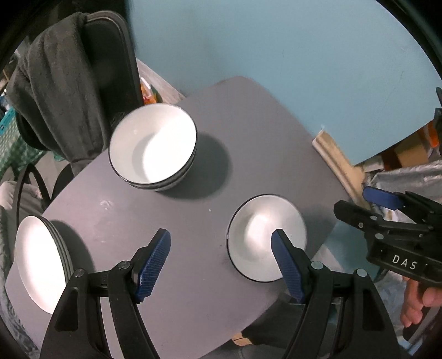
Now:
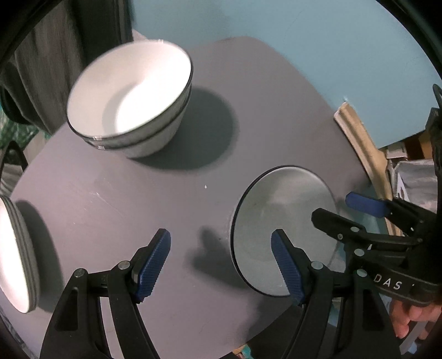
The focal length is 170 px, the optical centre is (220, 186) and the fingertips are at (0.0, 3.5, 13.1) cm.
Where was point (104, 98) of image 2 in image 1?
[131, 145]
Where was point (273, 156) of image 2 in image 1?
[260, 184]
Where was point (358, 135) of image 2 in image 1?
[333, 157]
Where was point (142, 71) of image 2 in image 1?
[158, 124]
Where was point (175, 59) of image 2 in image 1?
[182, 120]
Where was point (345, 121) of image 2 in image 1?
[322, 146]
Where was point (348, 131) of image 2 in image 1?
[325, 155]
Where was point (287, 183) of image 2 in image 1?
[267, 205]
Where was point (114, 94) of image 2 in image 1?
[138, 142]
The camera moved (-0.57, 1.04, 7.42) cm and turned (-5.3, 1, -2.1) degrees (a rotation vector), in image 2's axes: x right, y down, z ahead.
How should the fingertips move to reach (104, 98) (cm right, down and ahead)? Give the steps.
Same point in image 1: (131, 145)
Lens distortion: too large to triangulate
Estimated depth ~ 12.4 cm
Right of the camera ~ -11.7 cm
Down from the camera ~ -8.8 cm
Offset = (right, down, depth) - fingertips = (-11.7, -8.8, 12.4) - (0.0, 3.5, 13.1) = (-11.7, -12.3, -0.7) cm
Between the fingers? no
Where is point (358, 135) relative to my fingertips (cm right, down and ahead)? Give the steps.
Same point in image 1: (333, 157)
Lens distortion: too large to triangulate
Estimated depth ~ 20.0 cm
Right of the camera ~ 22.7 cm
Down from the camera ~ -8.4 cm
Offset = (right, down, depth) - fingertips = (22.7, -8.4, 20.0) - (0.0, 3.5, 13.1) = (22.7, -11.9, 6.9) cm
Between the fingers? no
